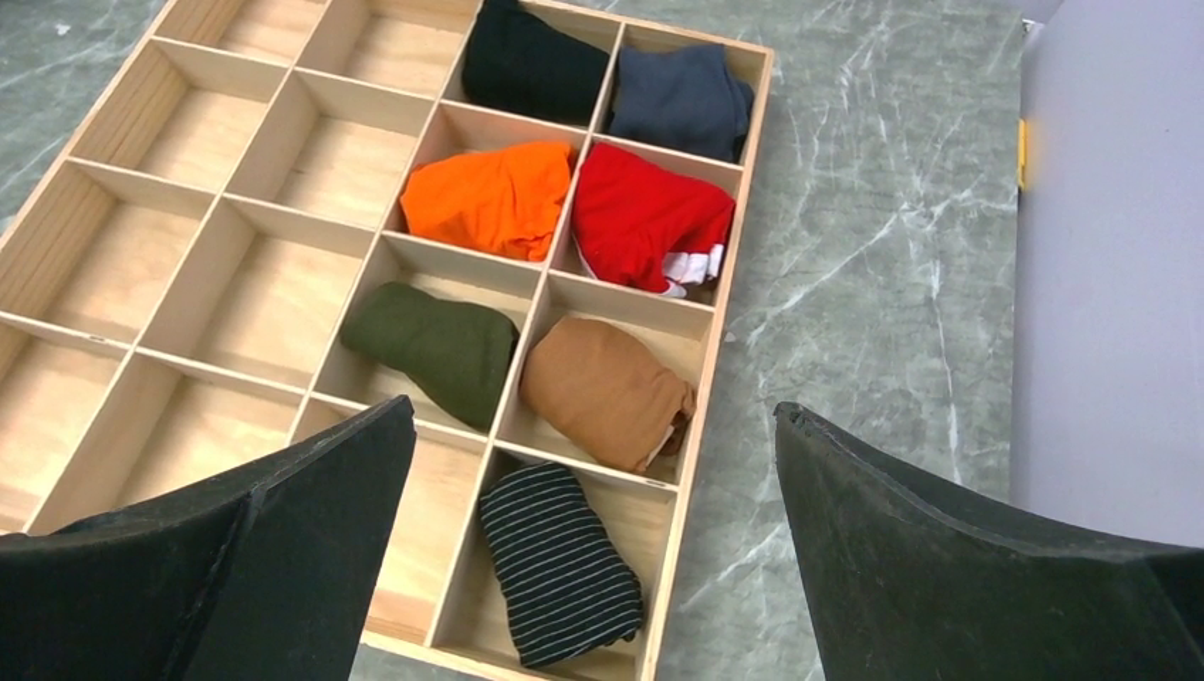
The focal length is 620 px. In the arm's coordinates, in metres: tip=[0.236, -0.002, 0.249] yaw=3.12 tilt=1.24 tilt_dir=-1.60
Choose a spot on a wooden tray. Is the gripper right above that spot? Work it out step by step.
Wooden tray: pixel (202, 237)
Where the gripper would land: (595, 506)
Offset right in the picture ~ -0.250 m
Offset up in the picture ~ 0.161 m
Picture right, in the arm's axes = (cos(yaw), sin(yaw)) = (cos(3.12), sin(3.12)) = (-1.000, 0.022)
Picture up, in the arm's axes = (-sin(yaw), cos(yaw)) = (-0.022, -1.000)
Move = offset right * picture right + offset up * picture up = -0.250 * (-1.000, 0.022) + 0.161 * (-0.022, -1.000) = (0.246, -0.167) m
Goal = tip + move = (0.236, -0.002) + (0.246, -0.167) = (0.482, -0.169) m
Length of the move = sqrt(0.246**2 + (-0.167)**2) = 0.297 m
Lined up (within 0.02 m)? 0.297 >= 0.02, so no
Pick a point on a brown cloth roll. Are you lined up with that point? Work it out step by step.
Brown cloth roll: pixel (612, 397)
Where the gripper would land: (595, 506)
Offset right in the picture ~ 0.010 m
Offset up in the picture ~ 0.060 m
Picture right, in the arm's axes = (cos(yaw), sin(yaw)) = (cos(3.12), sin(3.12)) = (-1.000, 0.022)
Picture up, in the arm's axes = (-sin(yaw), cos(yaw)) = (-0.022, -1.000)
Move = offset right * picture right + offset up * picture up = 0.010 * (-1.000, 0.022) + 0.060 * (-0.022, -1.000) = (-0.011, -0.060) m
Goal = tip + move = (0.236, -0.002) + (-0.011, -0.060) = (0.225, -0.062) m
Length of the move = sqrt((-0.011)**2 + (-0.060)**2) = 0.061 m
Lined up (within 0.02 m)? 0.061 >= 0.02, so no
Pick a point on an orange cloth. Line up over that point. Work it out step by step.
Orange cloth: pixel (483, 199)
Where the gripper would land: (595, 506)
Offset right in the picture ~ -0.075 m
Offset up in the picture ~ 0.191 m
Picture right, in the arm's axes = (cos(yaw), sin(yaw)) = (cos(3.12), sin(3.12)) = (-1.000, 0.022)
Picture up, in the arm's axes = (-sin(yaw), cos(yaw)) = (-0.022, -1.000)
Move = offset right * picture right + offset up * picture up = -0.075 * (-1.000, 0.022) + 0.191 * (-0.022, -1.000) = (0.071, -0.193) m
Goal = tip + move = (0.236, -0.002) + (0.071, -0.193) = (0.307, -0.195) m
Length of the move = sqrt(0.071**2 + (-0.193)**2) = 0.206 m
Lined up to begin with (within 0.02 m)? 0.206 >= 0.02, so no
